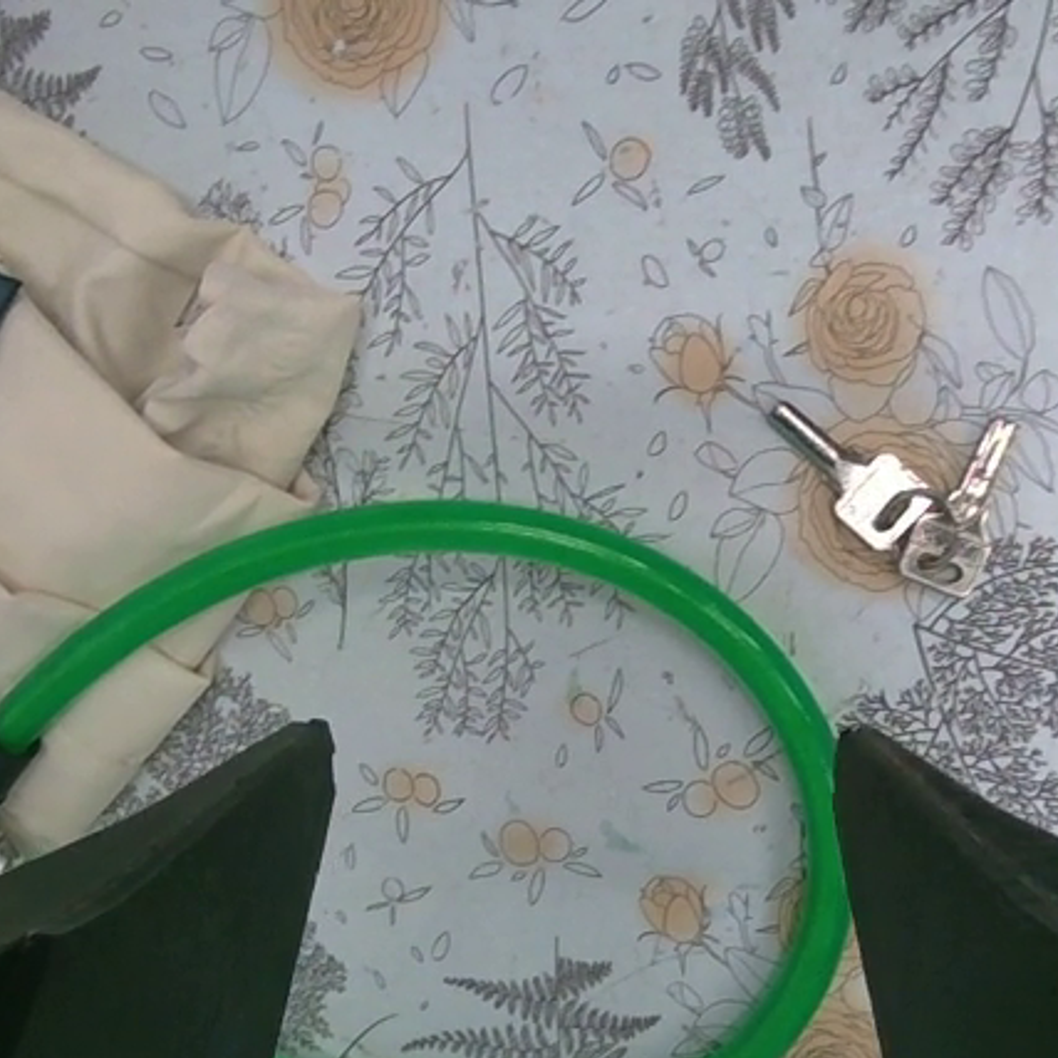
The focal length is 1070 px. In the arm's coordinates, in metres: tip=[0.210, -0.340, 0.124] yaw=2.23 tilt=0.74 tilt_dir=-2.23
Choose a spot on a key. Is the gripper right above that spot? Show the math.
Key: at (883, 494)
Where the gripper would land: (689, 620)
Gap right in the picture ≈ 0.043 m
Gap up in the picture ≈ 0.029 m
Picture right, in the arm's axes = (cos(yaw), sin(yaw)) = (cos(2.23), sin(2.23)) = (-0.612, 0.790)
Picture up, in the arm's axes = (-sin(yaw), cos(yaw)) = (-0.790, -0.612)
Move = gap right × picture right + gap up × picture up = 0.043 × (-0.612, 0.790) + 0.029 × (-0.790, -0.612) = (-0.049, 0.016) m
Goal = tip + move = (0.210, -0.340) + (-0.049, 0.016) = (0.161, -0.324) m
Distance to move = √((-0.049)² + 0.016²) = 0.052 m
Lined up (within 0.02 m)? 0.052 ≥ 0.02, so no
